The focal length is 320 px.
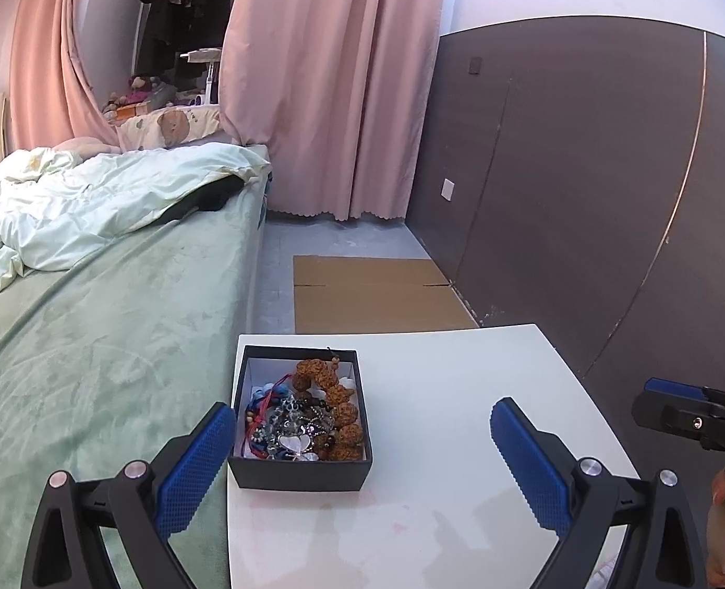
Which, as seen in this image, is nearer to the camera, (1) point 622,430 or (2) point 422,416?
(2) point 422,416

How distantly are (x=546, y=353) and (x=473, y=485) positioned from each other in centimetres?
25.9

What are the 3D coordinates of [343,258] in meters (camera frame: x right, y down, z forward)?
(-0.089, -0.169, 1.502)

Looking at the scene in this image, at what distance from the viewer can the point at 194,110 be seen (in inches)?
52.80

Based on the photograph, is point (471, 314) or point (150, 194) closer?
point (150, 194)

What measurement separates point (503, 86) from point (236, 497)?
137.7cm

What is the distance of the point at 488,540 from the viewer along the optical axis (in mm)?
204

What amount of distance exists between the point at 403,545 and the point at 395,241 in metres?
1.638

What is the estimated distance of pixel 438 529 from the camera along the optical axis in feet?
0.702

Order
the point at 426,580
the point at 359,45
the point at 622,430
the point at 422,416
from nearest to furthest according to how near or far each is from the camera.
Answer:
1. the point at 426,580
2. the point at 422,416
3. the point at 622,430
4. the point at 359,45

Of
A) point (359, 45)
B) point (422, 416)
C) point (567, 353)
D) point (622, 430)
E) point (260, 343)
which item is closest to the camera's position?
point (422, 416)

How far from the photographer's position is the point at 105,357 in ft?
0.974

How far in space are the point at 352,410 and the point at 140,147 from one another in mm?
1887

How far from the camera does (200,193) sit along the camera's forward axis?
664 millimetres

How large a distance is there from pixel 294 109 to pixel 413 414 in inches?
61.75

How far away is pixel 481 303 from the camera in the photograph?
3.971 ft

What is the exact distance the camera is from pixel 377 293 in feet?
4.271

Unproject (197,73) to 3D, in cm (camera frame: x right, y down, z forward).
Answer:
(-153.2, -208.9, 216.9)

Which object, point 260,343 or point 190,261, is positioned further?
point 190,261

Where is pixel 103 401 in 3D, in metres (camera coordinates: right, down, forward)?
(-0.283, 0.112, 0.249)

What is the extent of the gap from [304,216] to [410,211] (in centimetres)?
63.1

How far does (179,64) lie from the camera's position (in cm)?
197.1

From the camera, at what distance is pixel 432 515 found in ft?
0.739
